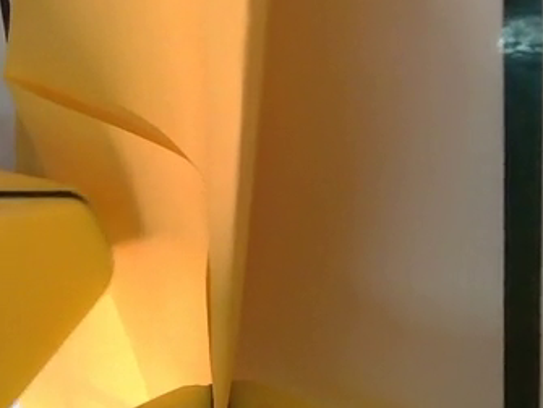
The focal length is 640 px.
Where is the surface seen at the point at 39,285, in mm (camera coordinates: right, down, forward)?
(-34, 12, 91)

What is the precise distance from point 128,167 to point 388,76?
50mm

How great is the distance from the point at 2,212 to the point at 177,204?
0.027m

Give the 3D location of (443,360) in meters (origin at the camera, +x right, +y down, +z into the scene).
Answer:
(0.021, 0.019, 0.082)

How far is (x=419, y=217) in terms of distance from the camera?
79 mm

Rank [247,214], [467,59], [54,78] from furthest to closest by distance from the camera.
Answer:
[54,78]
[247,214]
[467,59]

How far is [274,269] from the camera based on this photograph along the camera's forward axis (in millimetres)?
96

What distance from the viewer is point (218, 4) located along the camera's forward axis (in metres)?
0.085

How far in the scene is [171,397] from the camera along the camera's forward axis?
0.084 metres

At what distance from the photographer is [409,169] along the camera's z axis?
0.078 meters

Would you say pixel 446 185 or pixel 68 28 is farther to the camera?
pixel 68 28

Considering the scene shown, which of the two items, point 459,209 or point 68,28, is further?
point 68,28

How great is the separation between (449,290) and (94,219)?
0.055m

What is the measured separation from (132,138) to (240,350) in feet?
0.129

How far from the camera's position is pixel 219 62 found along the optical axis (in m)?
0.088

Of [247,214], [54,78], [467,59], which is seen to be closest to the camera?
[467,59]

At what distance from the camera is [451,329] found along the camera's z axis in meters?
0.080

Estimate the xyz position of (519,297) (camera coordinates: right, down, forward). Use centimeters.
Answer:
(2.7, 1.0, 7.4)

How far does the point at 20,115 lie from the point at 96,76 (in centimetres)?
3.0

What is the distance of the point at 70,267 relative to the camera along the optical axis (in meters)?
0.096

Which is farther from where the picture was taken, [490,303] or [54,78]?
[54,78]

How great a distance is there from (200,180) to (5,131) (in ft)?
0.205

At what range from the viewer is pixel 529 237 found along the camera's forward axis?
71mm
